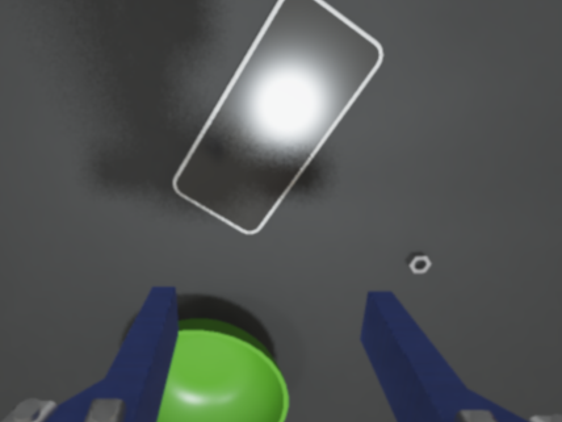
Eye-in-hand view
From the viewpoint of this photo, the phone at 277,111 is 21.1 centimeters away.
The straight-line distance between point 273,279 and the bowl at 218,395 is 12.0 centimeters.
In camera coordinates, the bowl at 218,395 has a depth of 29.5 centimeters.
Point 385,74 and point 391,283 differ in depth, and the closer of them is point 385,74.
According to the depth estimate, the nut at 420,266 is 26.9 centimeters from the camera.
